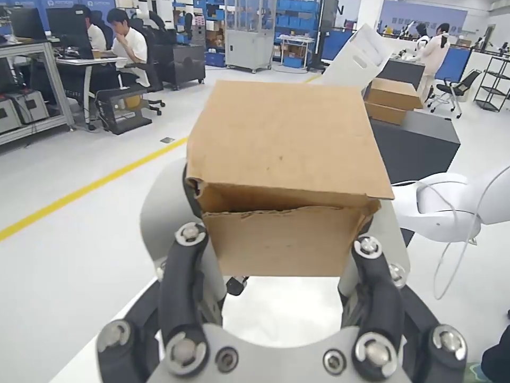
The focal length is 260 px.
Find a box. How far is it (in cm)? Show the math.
Position in the image: (287, 173)
Endpoints: (187, 178), (388, 179)
Span in pixels = √((388 - 187)² + (179 - 178)²) = 201 px
Actual span ≈ 7.9 cm
Distance = focal length × actual span / span in pixels = 260 × 7.9 / 201 = 10.2 cm
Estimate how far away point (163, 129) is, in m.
3.033
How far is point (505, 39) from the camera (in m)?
5.939
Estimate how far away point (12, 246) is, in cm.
143.3
